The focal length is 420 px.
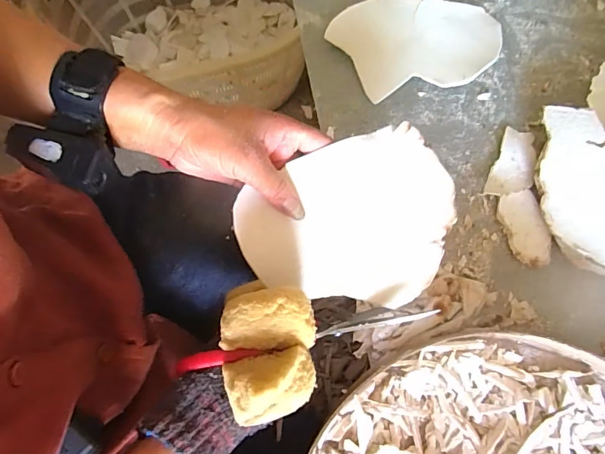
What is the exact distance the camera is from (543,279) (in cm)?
36.7

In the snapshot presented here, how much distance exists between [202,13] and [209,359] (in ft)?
3.63

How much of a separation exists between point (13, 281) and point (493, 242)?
1.177ft

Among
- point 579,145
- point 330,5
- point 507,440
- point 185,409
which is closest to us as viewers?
point 185,409

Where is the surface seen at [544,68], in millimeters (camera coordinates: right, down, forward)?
(260, -170, 440)

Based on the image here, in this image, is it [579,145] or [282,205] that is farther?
[579,145]

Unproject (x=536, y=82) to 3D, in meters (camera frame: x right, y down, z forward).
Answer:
(0.247, -0.153, 0.435)

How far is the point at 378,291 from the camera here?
0.32 meters

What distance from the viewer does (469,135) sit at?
418mm

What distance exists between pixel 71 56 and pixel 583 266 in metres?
0.43

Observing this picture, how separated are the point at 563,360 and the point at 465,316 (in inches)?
3.15

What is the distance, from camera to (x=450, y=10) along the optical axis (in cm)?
45.7

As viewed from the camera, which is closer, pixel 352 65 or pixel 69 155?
pixel 69 155

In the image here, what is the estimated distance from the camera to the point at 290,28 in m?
1.09

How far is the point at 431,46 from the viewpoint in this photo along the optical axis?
1.450ft

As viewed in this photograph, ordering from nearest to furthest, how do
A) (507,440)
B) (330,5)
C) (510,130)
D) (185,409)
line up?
(185,409) < (507,440) < (510,130) < (330,5)

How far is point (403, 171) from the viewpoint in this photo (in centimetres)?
32.5

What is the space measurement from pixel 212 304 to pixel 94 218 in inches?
5.22

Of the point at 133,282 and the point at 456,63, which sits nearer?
the point at 133,282

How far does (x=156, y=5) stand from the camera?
1108mm

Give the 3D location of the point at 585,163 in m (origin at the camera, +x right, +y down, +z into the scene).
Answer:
(0.257, -0.057, 0.370)

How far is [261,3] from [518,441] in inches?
44.51

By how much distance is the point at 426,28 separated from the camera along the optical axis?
0.45 m
